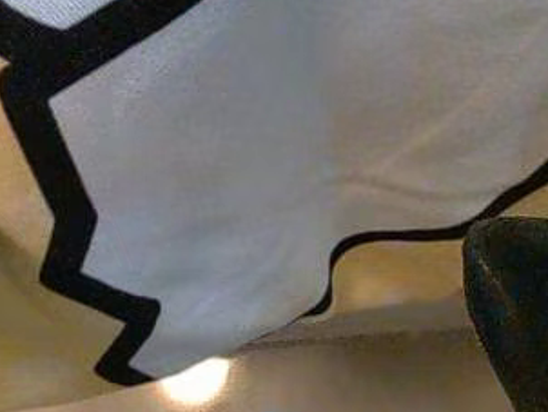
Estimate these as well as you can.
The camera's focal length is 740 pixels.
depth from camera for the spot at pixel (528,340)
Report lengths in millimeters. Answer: About 94 millimeters.
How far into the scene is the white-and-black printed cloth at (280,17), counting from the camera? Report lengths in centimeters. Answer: Depth: 9.5 centimeters.
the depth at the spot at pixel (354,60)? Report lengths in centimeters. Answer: Roughly 10.7 centimeters from the viewpoint.
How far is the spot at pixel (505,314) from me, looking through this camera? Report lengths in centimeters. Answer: 9.9 centimeters.
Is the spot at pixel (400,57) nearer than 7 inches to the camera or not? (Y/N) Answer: Y
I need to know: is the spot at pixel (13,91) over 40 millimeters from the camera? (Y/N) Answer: Y
